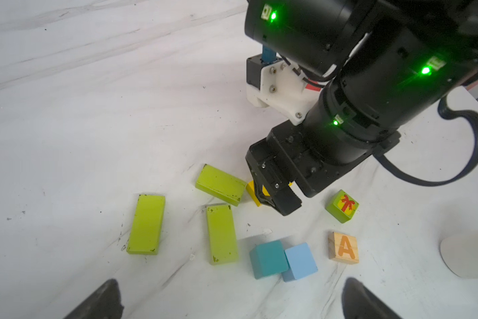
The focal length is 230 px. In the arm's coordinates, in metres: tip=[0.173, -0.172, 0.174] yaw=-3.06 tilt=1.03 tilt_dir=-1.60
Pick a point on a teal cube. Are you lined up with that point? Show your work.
Teal cube: at (267, 256)
Going straight down, the gripper lands at: (202, 306)
Gap right in the image ≈ 0.065 m
Gap up in the image ≈ 0.042 m
Image right, in the arm's axes = (cos(yaw), sin(yaw)) = (cos(-3.06), sin(-3.06)) = (-0.997, -0.082)
Image up, in the arm's axes = (-sin(yaw), cos(yaw)) = (0.082, -0.997)
Move = gap right * image right + gap up * image up = 0.065 * (-0.997, -0.082) + 0.042 * (0.082, -0.997) = (-0.061, -0.047) m
Target = tip + move = (0.173, -0.172) + (-0.061, -0.047) = (0.112, -0.219) m
Length of the move = sqrt((-0.061)^2 + (-0.047)^2) = 0.077 m
Lined up (within 0.02 m)? 0.077 >= 0.02, so no
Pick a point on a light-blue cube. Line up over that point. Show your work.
Light-blue cube: at (301, 262)
Going straight down, the gripper lands at: (202, 306)
Gap right in the image ≈ 0.102 m
Gap up in the image ≈ 0.037 m
Image right, in the arm's axes = (cos(yaw), sin(yaw)) = (cos(-3.06), sin(-3.06)) = (-0.997, -0.082)
Image up, in the arm's axes = (-sin(yaw), cos(yaw)) = (0.082, -0.997)
Move = gap right * image right + gap up * image up = 0.102 * (-0.997, -0.082) + 0.037 * (0.082, -0.997) = (-0.099, -0.045) m
Target = tip + move = (0.173, -0.172) + (-0.099, -0.045) = (0.074, -0.217) m
Length of the move = sqrt((-0.099)^2 + (-0.045)^2) = 0.109 m
Lined up already (within 0.02 m)? 0.109 >= 0.02, so no
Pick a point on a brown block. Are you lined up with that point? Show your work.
Brown block: at (344, 251)
Going straight down, the gripper lands at: (202, 306)
Gap right in the image ≈ 0.167 m
Gap up in the image ≈ 0.053 m
Image right, in the arm's axes = (cos(yaw), sin(yaw)) = (cos(-3.06), sin(-3.06)) = (-0.997, -0.082)
Image up, in the arm's axes = (-sin(yaw), cos(yaw)) = (0.082, -0.997)
Move = gap right * image right + gap up * image up = 0.167 * (-0.997, -0.082) + 0.053 * (0.082, -0.997) = (-0.162, -0.067) m
Target = tip + move = (0.173, -0.172) + (-0.162, -0.067) = (0.011, -0.239) m
Length of the move = sqrt((-0.162)^2 + (-0.067)^2) = 0.175 m
Lined up (within 0.02 m)? 0.175 >= 0.02, so no
